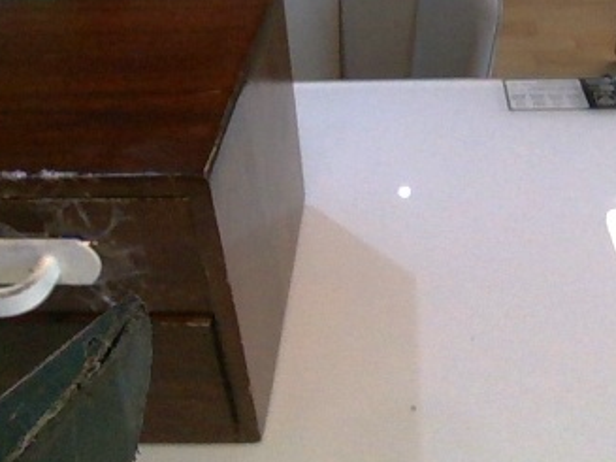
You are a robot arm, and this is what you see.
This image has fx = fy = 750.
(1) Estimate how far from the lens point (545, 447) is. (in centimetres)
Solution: About 48.4 centimetres.
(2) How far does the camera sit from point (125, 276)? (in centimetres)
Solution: About 40.6 centimetres.
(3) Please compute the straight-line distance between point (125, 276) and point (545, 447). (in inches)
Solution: About 11.2 inches.
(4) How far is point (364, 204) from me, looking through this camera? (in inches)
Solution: About 27.5 inches.
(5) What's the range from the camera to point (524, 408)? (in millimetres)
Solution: About 508 millimetres.
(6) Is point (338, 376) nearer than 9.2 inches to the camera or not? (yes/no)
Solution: No.
